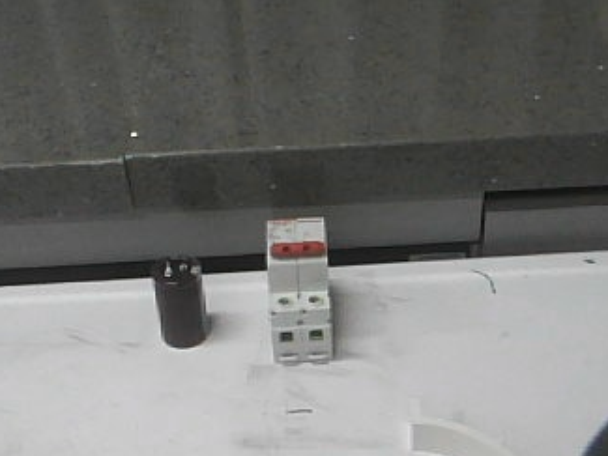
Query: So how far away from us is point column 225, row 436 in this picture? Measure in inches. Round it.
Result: Its depth is about 20 inches.
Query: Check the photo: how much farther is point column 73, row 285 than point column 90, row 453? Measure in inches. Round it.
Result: Something like 5 inches.
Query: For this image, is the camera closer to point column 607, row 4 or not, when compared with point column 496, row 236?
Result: no
